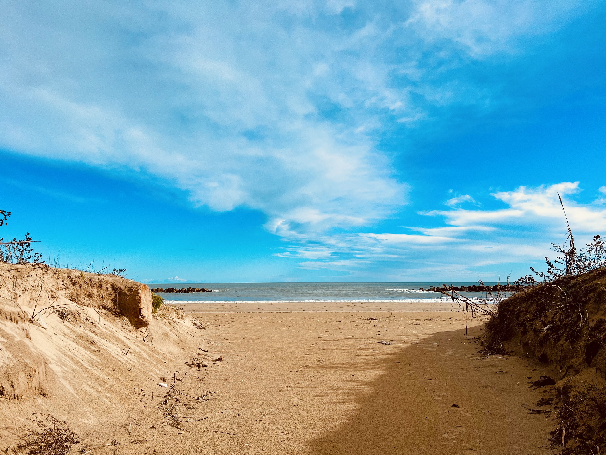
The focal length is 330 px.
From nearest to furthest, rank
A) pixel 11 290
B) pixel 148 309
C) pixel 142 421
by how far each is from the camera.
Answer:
1. pixel 142 421
2. pixel 11 290
3. pixel 148 309

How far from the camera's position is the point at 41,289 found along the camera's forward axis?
5.53 metres

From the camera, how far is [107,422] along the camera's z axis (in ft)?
13.1

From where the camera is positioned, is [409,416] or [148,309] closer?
[409,416]

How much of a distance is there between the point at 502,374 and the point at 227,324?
10.5 m

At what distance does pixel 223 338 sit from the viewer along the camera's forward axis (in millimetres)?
10328

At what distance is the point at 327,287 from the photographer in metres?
67.2

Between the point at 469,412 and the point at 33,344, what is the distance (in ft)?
18.8

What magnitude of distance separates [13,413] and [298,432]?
2968 mm

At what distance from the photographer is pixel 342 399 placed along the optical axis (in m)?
5.12

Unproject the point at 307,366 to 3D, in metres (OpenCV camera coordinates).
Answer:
(0.10, 2.97, 7.11)

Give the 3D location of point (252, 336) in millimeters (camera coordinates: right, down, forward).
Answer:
(-1606, 3501, 10695)

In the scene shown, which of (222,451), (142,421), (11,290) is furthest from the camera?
(11,290)

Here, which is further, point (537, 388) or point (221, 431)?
point (537, 388)

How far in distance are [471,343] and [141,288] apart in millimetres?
8411

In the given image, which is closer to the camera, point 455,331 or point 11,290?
point 11,290

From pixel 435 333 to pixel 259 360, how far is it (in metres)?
6.45

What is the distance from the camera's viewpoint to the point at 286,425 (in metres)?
4.22

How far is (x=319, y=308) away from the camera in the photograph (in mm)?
23281

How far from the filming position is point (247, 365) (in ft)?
23.7

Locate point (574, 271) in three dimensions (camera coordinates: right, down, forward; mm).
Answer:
(5440, 879, 6691)

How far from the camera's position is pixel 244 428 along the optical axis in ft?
13.5

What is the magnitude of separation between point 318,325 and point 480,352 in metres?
6.98
